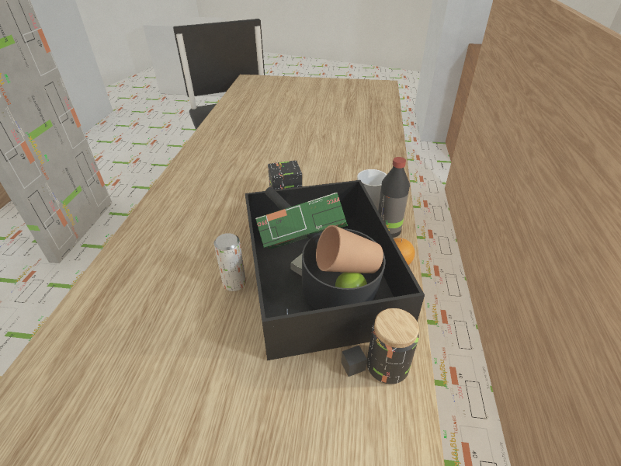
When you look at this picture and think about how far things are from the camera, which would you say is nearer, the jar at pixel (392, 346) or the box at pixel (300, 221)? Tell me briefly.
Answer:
I'd say the jar.
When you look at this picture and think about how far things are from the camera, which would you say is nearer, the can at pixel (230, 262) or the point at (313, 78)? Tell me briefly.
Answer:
I'd say the can at pixel (230, 262).
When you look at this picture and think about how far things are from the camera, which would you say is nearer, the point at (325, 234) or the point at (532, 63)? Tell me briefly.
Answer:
I'd say the point at (325, 234).
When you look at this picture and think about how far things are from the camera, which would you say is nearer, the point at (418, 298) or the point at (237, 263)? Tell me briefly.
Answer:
I'd say the point at (418, 298).
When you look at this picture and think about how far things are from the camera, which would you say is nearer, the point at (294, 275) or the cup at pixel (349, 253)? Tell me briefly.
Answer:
I'd say the cup at pixel (349, 253).
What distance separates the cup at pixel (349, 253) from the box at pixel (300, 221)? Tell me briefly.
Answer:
Approximately 5.8 inches.
